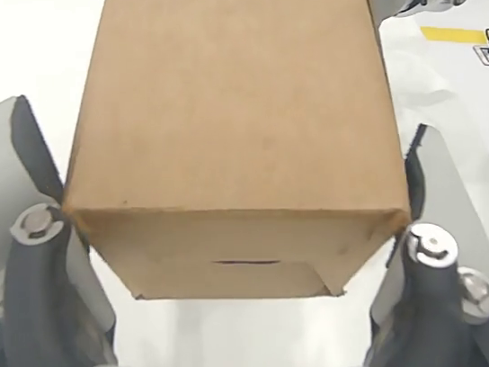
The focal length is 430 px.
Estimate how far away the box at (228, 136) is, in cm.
10.3
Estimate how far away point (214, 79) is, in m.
0.112
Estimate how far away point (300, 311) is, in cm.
29.1
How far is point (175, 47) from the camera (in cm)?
11.7
